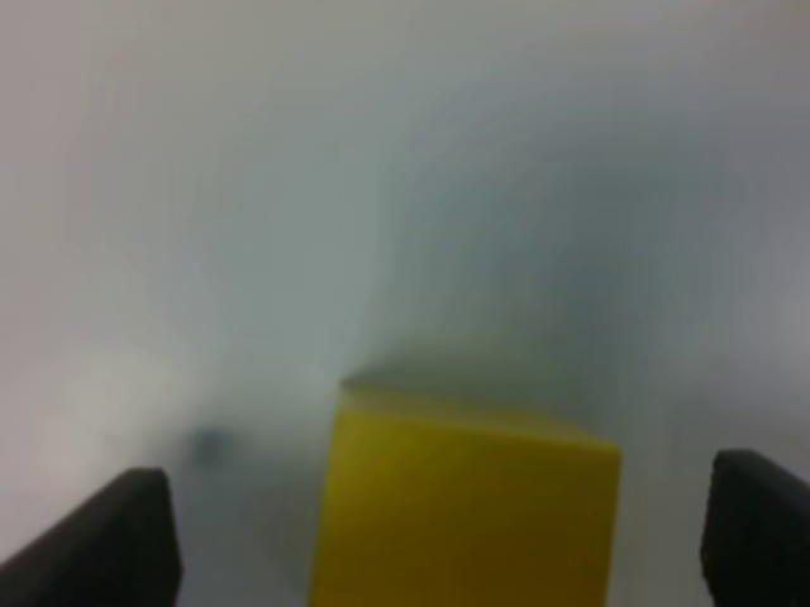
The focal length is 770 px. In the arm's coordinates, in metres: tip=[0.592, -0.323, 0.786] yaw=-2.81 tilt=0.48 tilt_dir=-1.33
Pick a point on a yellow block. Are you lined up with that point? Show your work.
Yellow block: at (460, 505)
Spot straight below the gripper: (423, 496)
Error right in the picture ≈ 0.003 m
Error up in the picture ≈ 0.002 m
Picture right, in the arm's axes = (cos(yaw), sin(yaw)) = (cos(-2.81), sin(-2.81)) = (-0.946, -0.326)
Picture up, in the arm's axes = (-sin(yaw), cos(yaw)) = (0.326, -0.946)
Move = error right × picture right + error up × picture up = 0.003 × (-0.946, -0.326) + 0.002 × (0.326, -0.946) = (-0.002, -0.003) m
Target = tip + move = (0.592, -0.323) + (-0.002, -0.003) = (0.590, -0.326) m
Distance to move = √((-0.002)² + (-0.003)²) = 0.004 m
Lined up (within 0.02 m)? 0.004 < 0.02, so yes
